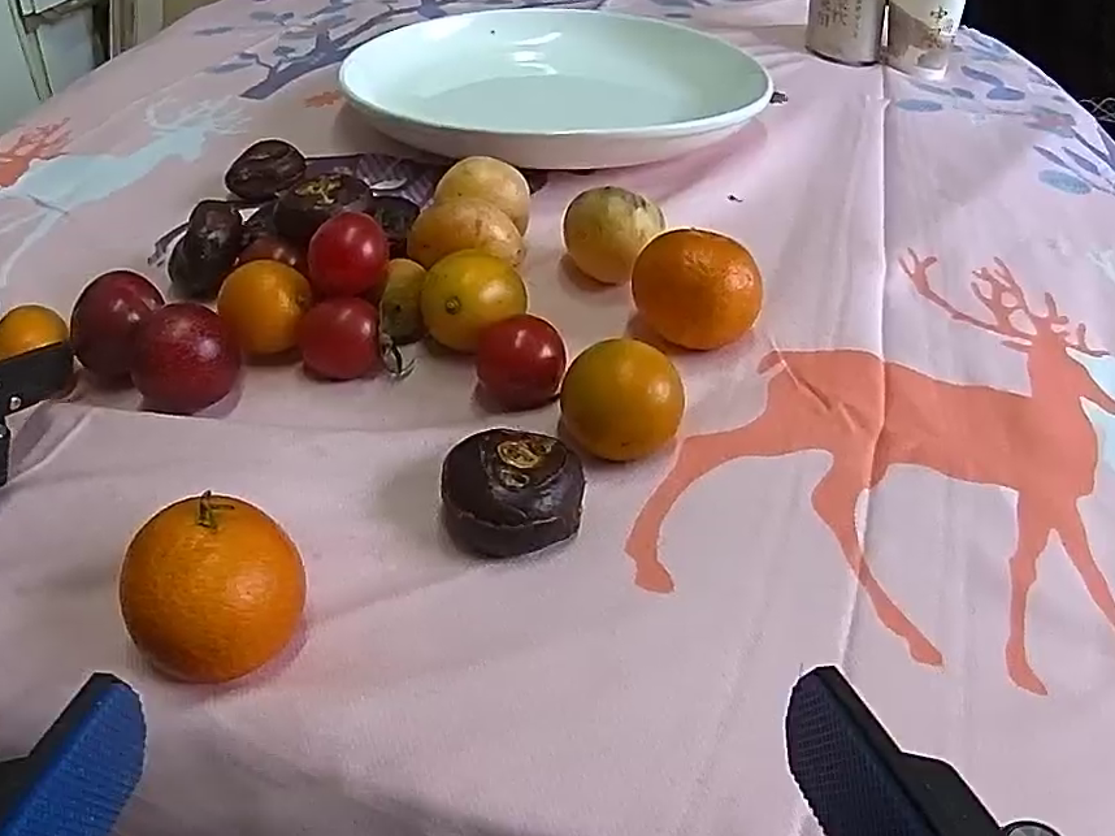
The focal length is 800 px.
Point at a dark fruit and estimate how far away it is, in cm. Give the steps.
Location: (512, 485)
Opposite edges: (439, 492), (582, 492)
Size in pixels = 582 - 439 = 143 px
Actual size ~ 3.9 cm
Distance from the camera = focal length * actual size / size in pixels = 800 * 3.9 / 143 = 21.8 cm
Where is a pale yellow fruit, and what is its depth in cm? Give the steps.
Location: (612, 221)
Opposite edges: (580, 269), (634, 192)
Size in pixels = sqrt((634 - 580)**2 + (269 - 192)**2) = 94 px
Actual size ~ 3.7 cm
Distance from the camera = focal length * actual size / size in pixels = 800 * 3.7 / 94 = 31.5 cm
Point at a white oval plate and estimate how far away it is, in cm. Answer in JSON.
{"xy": [526, 86], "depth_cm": 48.0}
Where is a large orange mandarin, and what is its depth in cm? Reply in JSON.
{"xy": [208, 579], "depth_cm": 16.8}
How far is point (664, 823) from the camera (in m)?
0.15
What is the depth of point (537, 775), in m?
0.16
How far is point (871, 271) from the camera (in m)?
0.32
